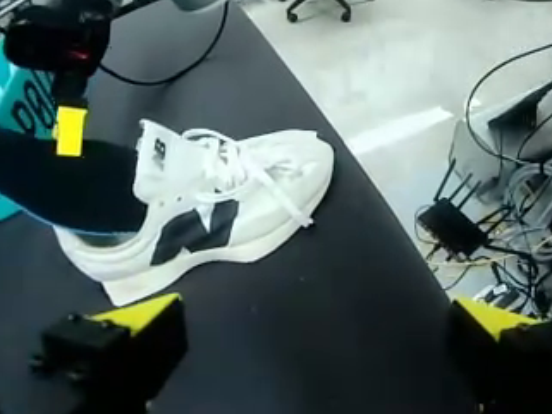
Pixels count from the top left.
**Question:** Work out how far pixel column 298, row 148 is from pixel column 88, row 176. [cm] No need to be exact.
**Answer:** Roughly 20 centimeters in a straight line.

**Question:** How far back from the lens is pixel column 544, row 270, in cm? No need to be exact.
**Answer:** I'd estimate 82 centimeters.

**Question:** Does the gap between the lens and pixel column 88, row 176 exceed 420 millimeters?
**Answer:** Nope.

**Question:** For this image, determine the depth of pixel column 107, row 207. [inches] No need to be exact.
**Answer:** Its depth is about 11 inches.

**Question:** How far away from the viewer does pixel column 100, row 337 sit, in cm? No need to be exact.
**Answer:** Depth: 7 centimeters.

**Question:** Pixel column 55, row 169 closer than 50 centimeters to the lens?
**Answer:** Yep.

